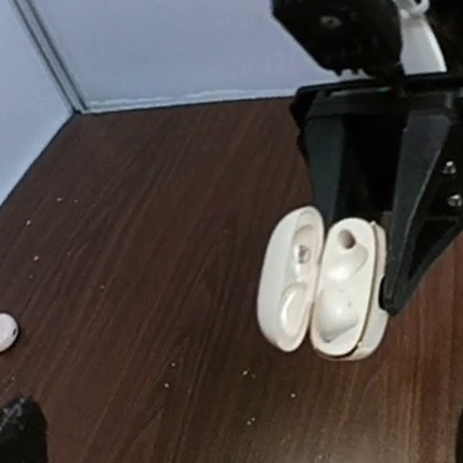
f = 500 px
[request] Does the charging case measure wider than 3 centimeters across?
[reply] yes
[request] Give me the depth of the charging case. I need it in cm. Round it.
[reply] 18 centimeters
